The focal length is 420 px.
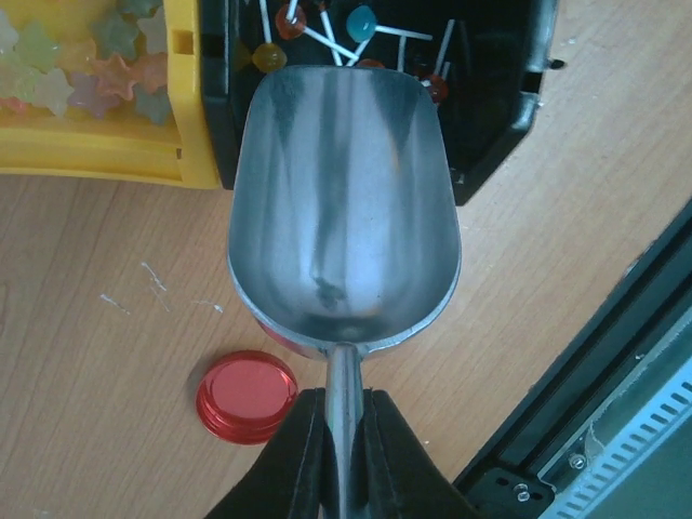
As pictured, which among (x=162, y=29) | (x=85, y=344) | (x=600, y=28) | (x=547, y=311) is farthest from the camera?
(x=547, y=311)

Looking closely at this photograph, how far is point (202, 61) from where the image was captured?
0.450 feet

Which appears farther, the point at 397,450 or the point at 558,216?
the point at 558,216

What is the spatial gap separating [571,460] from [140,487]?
0.32 meters

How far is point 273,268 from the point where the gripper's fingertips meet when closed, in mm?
38

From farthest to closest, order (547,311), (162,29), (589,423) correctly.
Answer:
(589,423) → (547,311) → (162,29)

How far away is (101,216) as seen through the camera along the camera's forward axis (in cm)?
22.8

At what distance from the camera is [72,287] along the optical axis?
0.24m

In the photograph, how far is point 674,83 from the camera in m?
0.23

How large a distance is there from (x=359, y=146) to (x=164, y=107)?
12.6 centimetres

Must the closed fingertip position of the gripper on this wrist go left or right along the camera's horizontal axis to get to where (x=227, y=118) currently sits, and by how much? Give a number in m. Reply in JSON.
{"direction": "left", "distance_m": 0.041}

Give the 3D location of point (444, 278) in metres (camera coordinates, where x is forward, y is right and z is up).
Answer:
(0.103, 0.025, -0.004)

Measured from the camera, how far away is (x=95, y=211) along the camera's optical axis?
0.23 metres

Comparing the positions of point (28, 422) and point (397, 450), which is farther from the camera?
point (28, 422)

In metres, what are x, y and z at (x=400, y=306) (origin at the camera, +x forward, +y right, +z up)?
(0.103, 0.014, -0.011)

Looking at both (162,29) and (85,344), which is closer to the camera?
(162,29)

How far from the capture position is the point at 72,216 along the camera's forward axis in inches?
8.92

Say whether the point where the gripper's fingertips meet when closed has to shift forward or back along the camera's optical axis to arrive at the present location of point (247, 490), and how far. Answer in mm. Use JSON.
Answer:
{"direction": "back", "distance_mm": 40}

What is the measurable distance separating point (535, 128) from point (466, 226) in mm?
65

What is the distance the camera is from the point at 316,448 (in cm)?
7.2

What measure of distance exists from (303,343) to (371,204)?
4.3 cm

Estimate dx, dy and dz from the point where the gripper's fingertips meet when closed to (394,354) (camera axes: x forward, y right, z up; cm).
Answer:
(17.9, 3.3, -2.6)

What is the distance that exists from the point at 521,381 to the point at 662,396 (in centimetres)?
11.4

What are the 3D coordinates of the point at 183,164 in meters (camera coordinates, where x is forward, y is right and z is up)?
(0.176, -0.066, 0.040)

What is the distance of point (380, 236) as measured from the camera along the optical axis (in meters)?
0.11

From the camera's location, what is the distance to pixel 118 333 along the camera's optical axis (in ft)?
0.83

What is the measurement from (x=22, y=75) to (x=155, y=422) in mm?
210
